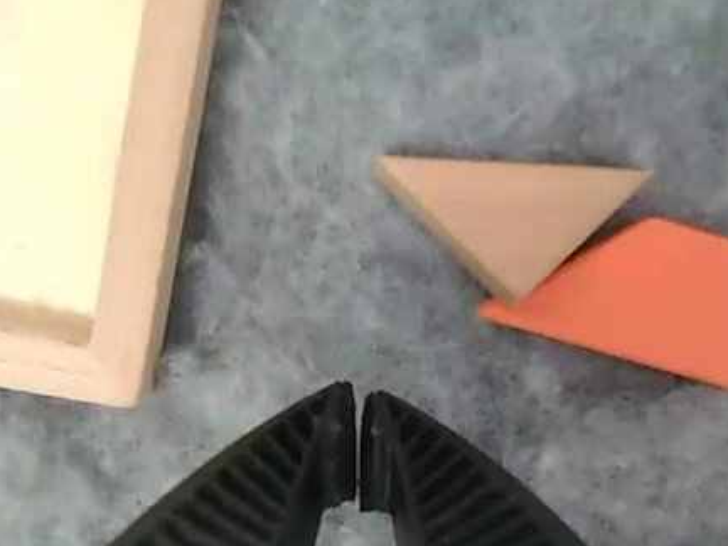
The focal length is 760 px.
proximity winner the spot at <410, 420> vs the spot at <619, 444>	spot at <410, 420>
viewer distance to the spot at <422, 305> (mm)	142
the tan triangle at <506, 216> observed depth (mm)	130
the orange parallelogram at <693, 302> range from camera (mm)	134
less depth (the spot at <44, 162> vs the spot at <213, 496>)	spot at <213, 496>
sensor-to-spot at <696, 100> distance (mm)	136
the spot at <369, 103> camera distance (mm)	137
